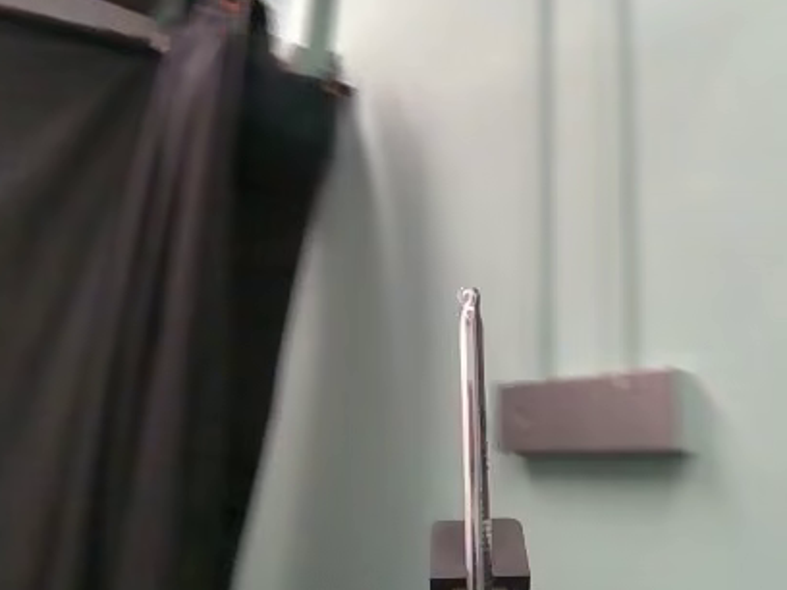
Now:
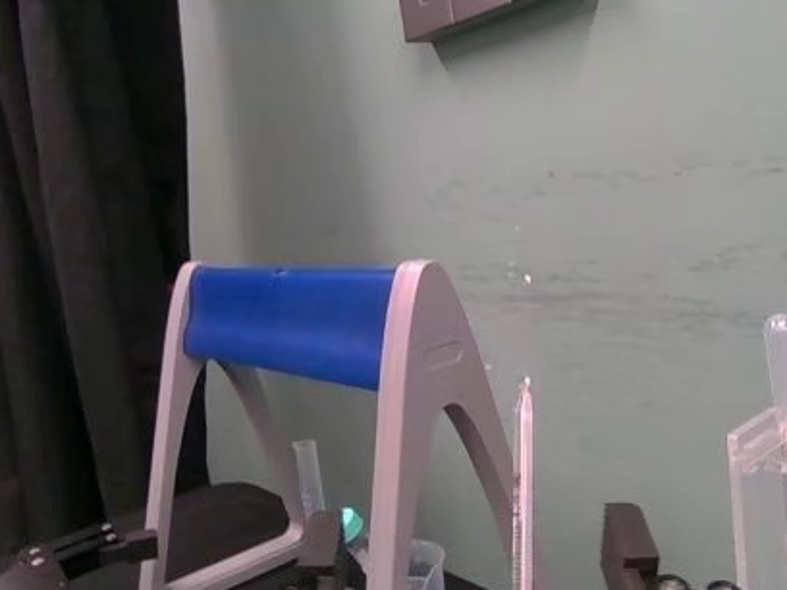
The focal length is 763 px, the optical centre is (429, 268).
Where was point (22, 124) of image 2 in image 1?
[128, 453]
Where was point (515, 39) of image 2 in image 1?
[601, 479]
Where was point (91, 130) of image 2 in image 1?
[190, 474]
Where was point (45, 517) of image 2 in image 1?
out of view
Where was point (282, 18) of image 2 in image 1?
[379, 385]
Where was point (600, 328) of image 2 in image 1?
out of view
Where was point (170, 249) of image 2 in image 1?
[220, 582]
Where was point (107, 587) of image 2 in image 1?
out of view
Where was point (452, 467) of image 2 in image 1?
out of view
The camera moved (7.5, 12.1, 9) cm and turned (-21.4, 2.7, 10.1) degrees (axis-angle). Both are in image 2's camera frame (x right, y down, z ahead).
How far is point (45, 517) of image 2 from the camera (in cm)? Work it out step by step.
Match in image 1: out of view, so can't triangulate
Estimated depth ≈ 103.2 cm
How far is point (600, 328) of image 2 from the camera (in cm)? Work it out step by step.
Match in image 1: out of view, so can't triangulate
Estimated depth ≈ 80.2 cm
